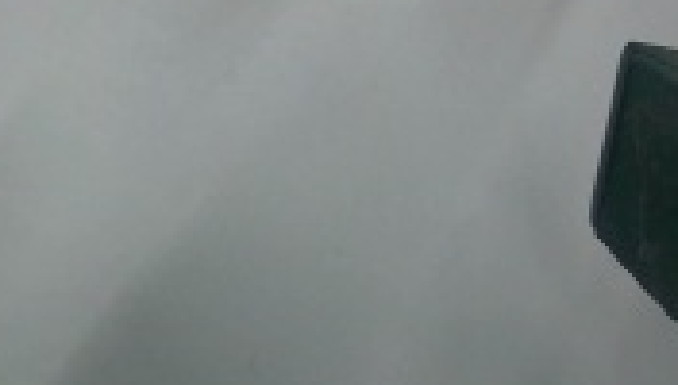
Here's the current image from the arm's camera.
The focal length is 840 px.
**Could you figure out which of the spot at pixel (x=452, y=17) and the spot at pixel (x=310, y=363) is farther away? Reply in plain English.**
Between the spot at pixel (x=452, y=17) and the spot at pixel (x=310, y=363), the one lying at greater depth is the spot at pixel (x=452, y=17).

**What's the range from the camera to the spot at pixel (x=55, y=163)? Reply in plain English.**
The spot at pixel (x=55, y=163) has a depth from the camera of 13.3 centimeters.

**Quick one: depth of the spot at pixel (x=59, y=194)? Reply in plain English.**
The spot at pixel (x=59, y=194) has a depth from the camera of 13.1 centimeters.

